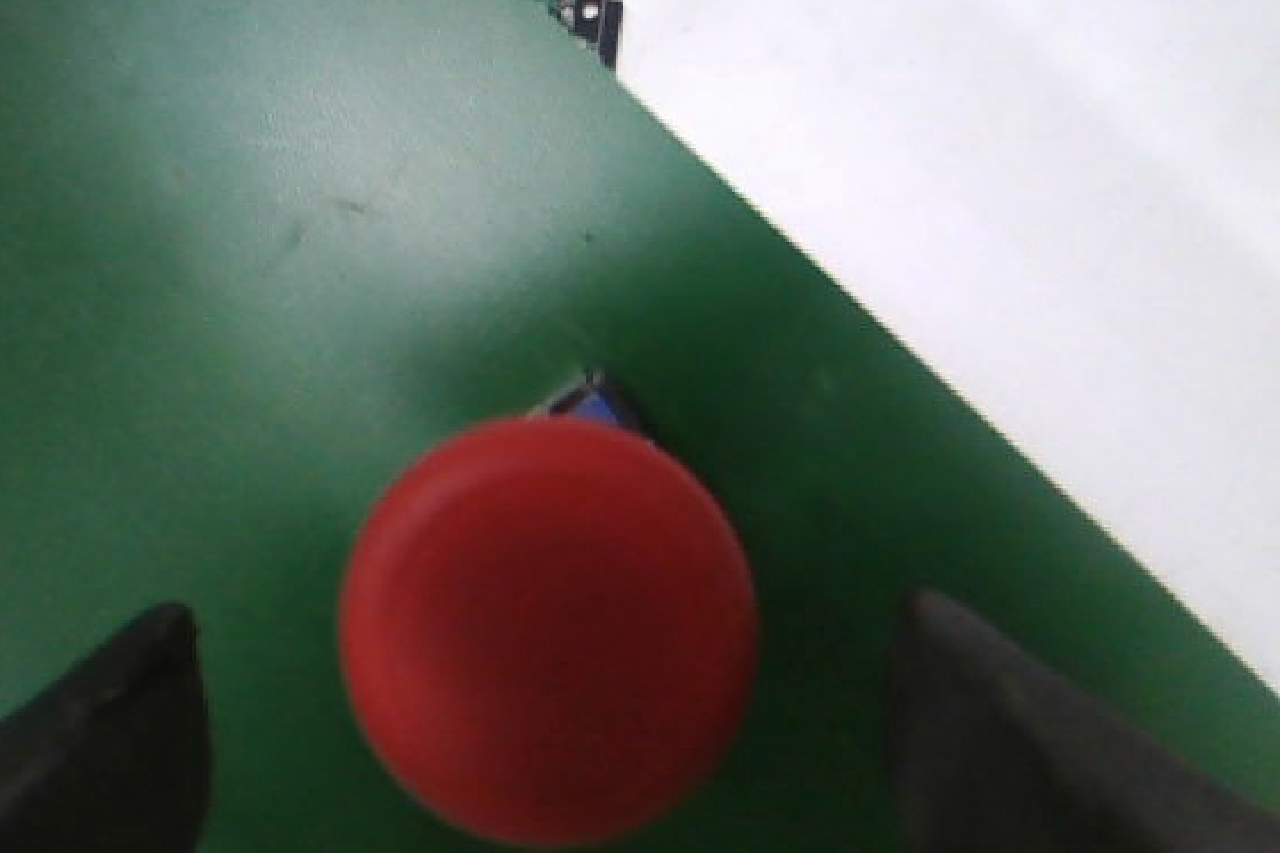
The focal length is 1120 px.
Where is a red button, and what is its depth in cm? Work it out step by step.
Location: (553, 612)
Edges: (548, 420), (548, 847)
Size in the image = 847 − 420 = 427 px
Real size ≈ 4.5 cm
Depth = focal length × real size / size in the image = 1120 × 4.5 / 427 = 11.8 cm
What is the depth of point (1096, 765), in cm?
8.3
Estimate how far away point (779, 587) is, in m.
0.174
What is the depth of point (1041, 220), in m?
0.237
